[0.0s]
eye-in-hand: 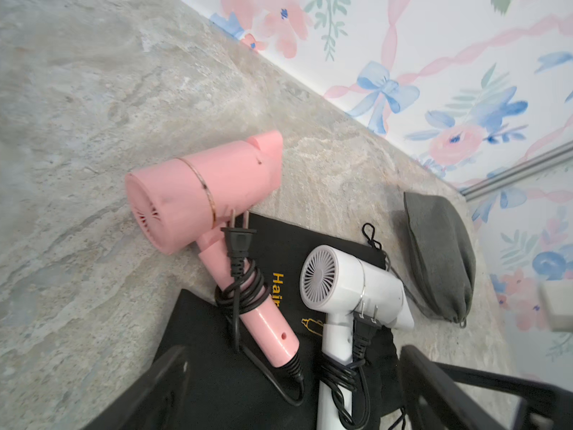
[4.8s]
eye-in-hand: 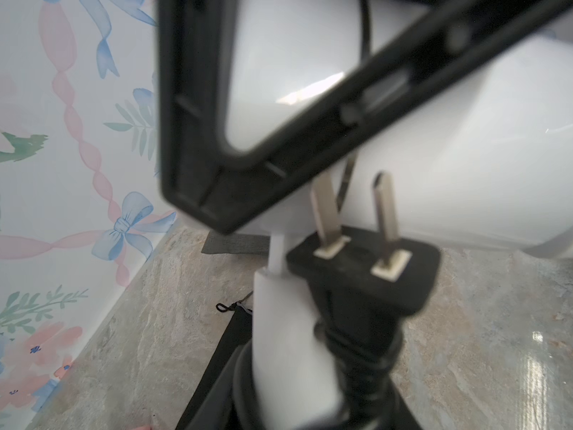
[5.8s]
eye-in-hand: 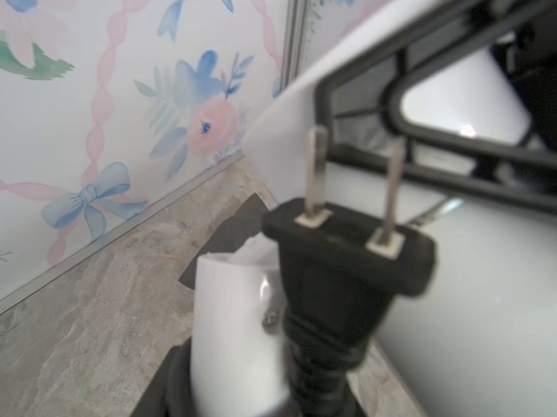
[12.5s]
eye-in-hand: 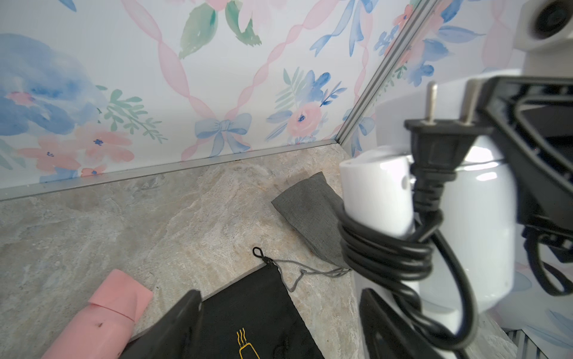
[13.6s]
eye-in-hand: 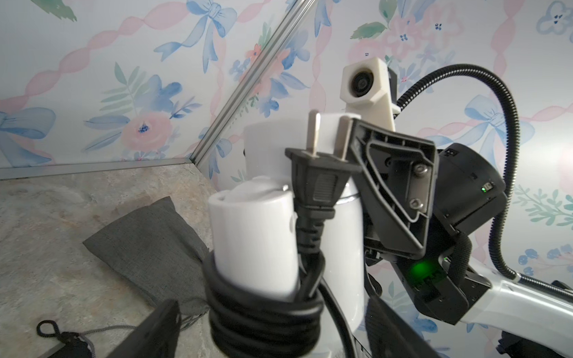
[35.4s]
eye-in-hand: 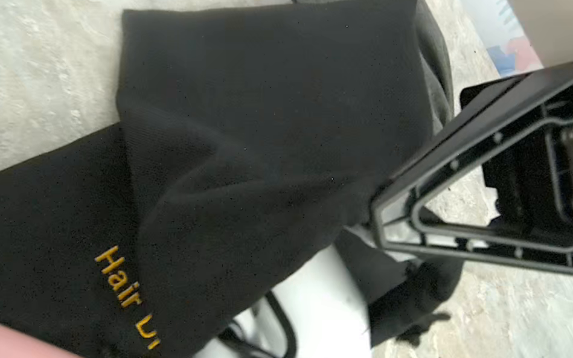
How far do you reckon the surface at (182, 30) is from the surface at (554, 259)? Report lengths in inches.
10.5 inches.
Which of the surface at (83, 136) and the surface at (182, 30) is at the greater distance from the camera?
The surface at (182, 30).
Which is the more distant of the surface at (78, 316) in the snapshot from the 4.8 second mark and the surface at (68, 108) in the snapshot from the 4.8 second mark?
The surface at (78, 316) in the snapshot from the 4.8 second mark.
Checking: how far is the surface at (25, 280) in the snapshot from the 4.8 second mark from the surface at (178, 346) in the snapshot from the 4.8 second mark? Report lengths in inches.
10.9 inches.
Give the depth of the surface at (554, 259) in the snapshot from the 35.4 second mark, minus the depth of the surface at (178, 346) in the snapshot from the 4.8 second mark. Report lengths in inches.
-11.3 inches.
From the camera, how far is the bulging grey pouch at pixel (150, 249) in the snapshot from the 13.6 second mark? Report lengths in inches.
14.9 inches.
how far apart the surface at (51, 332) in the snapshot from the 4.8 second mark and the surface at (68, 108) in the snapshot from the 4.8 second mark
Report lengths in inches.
15.0 inches.
